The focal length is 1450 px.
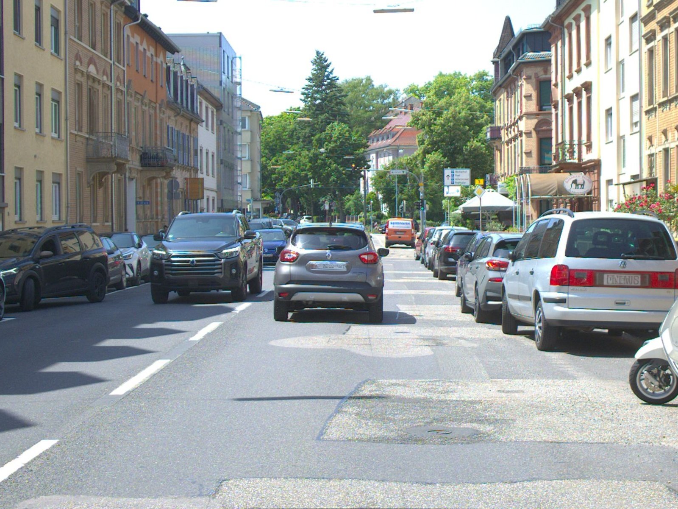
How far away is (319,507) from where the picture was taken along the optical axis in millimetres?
7967

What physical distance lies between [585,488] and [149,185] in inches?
2279

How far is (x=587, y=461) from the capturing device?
9.73 meters

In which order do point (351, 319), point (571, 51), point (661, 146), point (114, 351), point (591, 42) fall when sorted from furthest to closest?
point (571, 51)
point (591, 42)
point (661, 146)
point (351, 319)
point (114, 351)

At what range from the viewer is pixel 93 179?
53.4 meters

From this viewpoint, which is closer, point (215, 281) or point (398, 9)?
point (215, 281)

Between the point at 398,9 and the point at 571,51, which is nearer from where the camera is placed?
the point at 398,9

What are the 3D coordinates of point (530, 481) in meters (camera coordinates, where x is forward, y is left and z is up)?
(8.93, -1.18, -1.38)

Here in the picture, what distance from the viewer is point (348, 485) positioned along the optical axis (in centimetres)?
877

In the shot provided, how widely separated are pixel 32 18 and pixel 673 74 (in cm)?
1957

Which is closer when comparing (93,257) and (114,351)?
(114,351)

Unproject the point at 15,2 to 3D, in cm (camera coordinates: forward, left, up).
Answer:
(4149, 926, 715)

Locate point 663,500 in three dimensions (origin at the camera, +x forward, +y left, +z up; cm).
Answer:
(828, -185, -139)

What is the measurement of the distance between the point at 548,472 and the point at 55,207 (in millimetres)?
39480

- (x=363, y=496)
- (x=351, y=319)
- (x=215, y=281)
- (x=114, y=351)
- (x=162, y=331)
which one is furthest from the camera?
(x=215, y=281)

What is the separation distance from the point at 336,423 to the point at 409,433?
0.77 meters

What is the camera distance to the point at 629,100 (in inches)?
2111

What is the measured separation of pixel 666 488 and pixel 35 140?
37181 millimetres

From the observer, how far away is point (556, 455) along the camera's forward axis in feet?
32.6

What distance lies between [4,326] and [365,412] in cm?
1297

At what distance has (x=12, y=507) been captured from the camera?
799 cm

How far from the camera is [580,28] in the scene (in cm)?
6614

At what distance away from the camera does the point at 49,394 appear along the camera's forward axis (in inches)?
545
